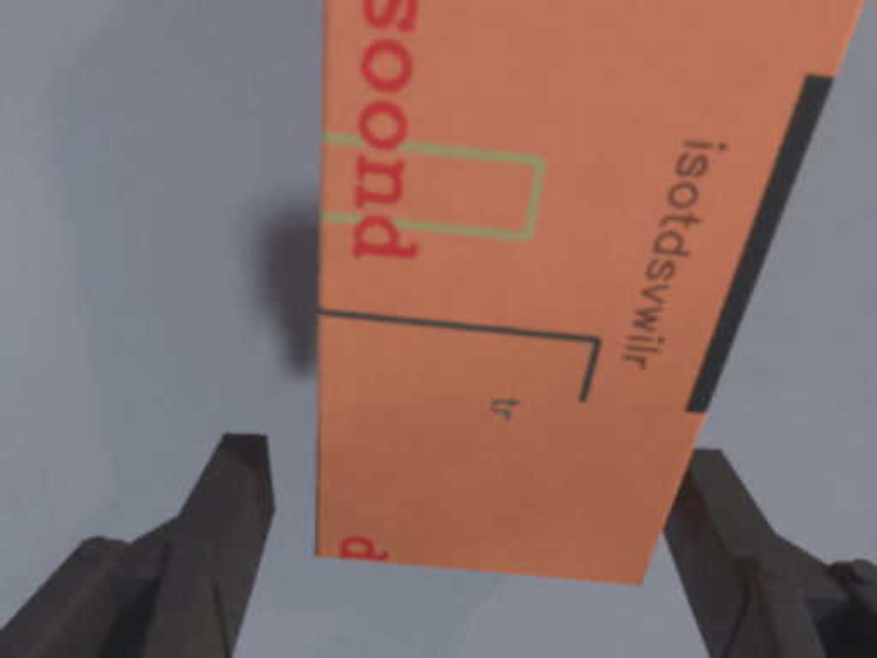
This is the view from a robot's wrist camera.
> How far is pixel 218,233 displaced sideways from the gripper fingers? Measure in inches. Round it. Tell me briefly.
I'd say 2 in left.
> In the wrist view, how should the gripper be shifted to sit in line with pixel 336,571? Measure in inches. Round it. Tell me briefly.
1 in left and 2 in down, then it's aligned.
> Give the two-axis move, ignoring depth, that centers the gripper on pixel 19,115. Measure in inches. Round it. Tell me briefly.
3 in left and 3 in up, then it's aligned.
